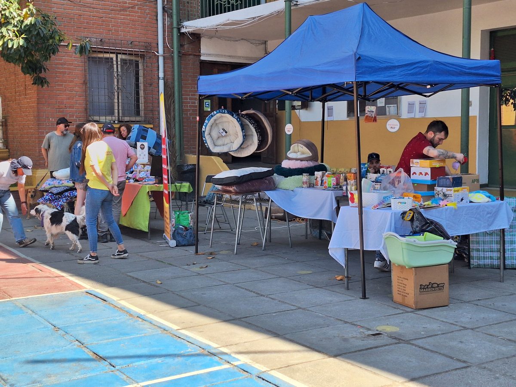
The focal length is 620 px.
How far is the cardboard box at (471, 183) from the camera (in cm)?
741.8
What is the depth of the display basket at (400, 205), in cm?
623.8
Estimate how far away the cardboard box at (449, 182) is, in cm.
666.4
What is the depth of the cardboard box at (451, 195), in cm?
661.7
